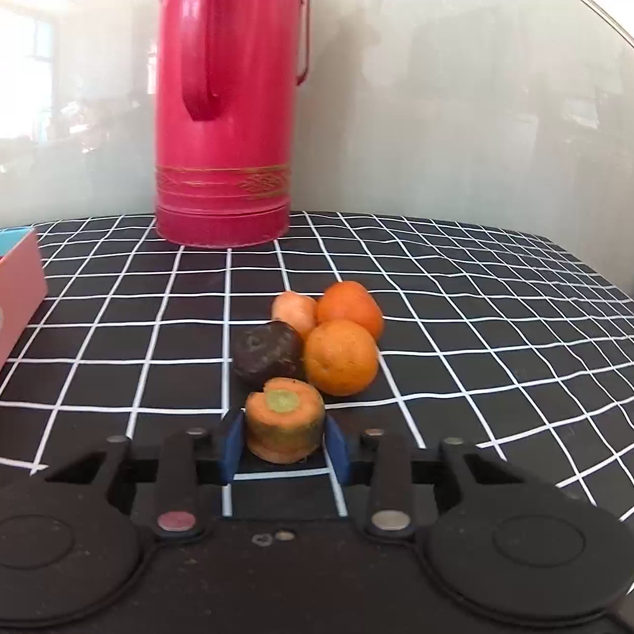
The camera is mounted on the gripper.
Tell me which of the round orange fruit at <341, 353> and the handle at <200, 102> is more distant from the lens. the handle
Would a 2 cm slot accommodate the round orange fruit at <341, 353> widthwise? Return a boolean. false
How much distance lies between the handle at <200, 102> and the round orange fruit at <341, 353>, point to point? 22.7 cm
